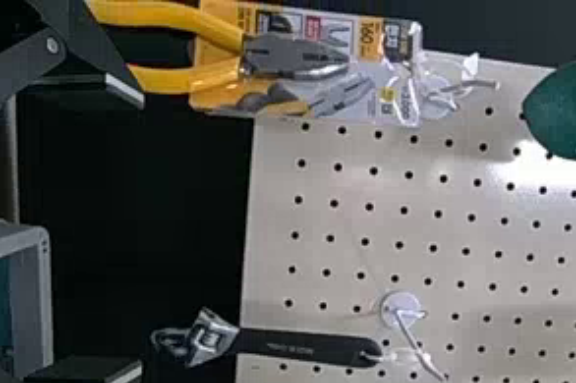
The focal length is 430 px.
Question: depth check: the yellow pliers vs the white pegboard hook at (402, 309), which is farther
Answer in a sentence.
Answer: The white pegboard hook sits farther back.

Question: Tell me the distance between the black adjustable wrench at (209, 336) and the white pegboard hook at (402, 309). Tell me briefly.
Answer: About 15.6 centimetres.

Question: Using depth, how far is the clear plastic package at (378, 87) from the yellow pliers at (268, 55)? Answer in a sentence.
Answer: It's about 6.7 centimetres.

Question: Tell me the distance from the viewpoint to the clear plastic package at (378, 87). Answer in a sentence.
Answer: It's roughly 25.6 centimetres from the lens.

